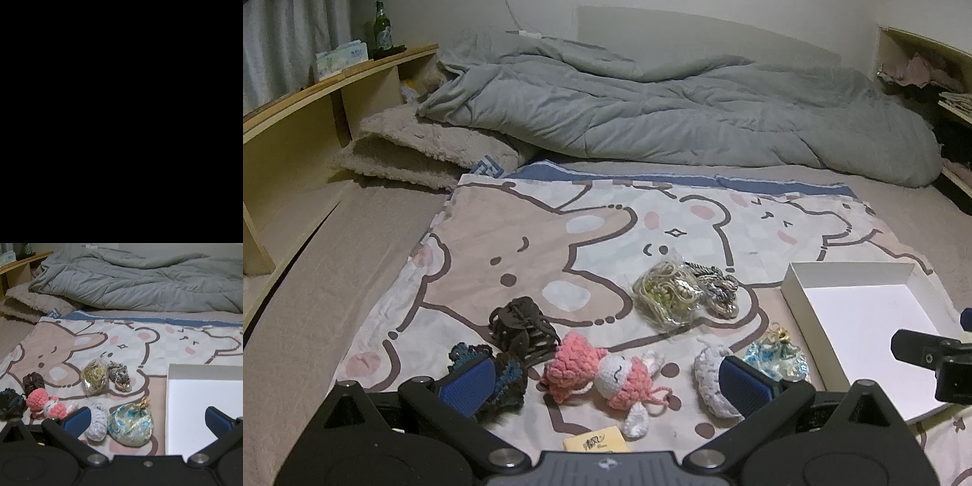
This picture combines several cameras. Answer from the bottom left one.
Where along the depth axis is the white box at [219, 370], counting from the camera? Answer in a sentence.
In this image, the depth of the white box at [219, 370] is roughly 40.5 cm.

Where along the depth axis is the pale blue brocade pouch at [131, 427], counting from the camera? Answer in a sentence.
In this image, the depth of the pale blue brocade pouch at [131, 427] is roughly 32.0 cm.

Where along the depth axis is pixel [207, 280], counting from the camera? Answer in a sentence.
In this image, the depth of pixel [207, 280] is roughly 78.3 cm.

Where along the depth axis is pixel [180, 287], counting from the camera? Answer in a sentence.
In this image, the depth of pixel [180, 287] is roughly 80.6 cm.

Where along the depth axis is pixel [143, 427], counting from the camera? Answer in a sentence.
In this image, the depth of pixel [143, 427] is roughly 32.1 cm.

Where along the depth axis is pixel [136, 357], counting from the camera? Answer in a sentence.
In this image, the depth of pixel [136, 357] is roughly 53.1 cm.

